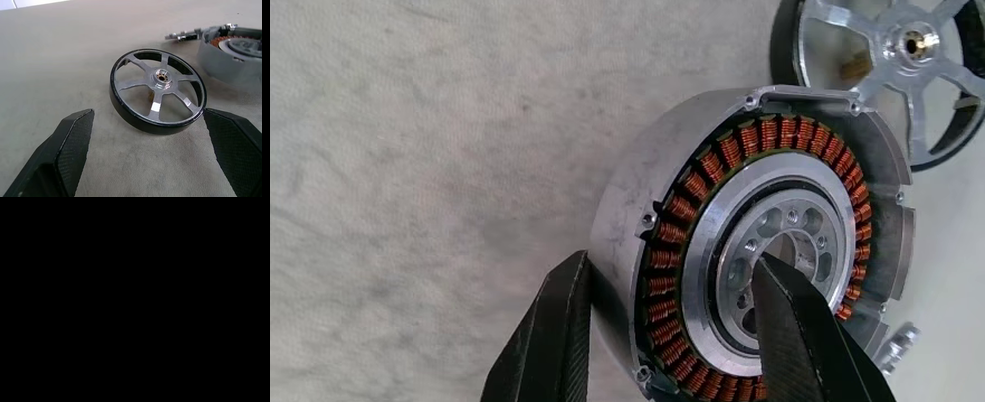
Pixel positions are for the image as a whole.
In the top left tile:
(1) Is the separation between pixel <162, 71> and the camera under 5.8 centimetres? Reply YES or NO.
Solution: NO
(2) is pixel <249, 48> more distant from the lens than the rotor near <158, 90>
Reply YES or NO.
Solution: YES
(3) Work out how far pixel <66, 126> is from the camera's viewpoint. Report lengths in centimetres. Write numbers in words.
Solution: seven centimetres
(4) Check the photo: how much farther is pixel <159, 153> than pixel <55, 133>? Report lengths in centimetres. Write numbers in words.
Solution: three centimetres
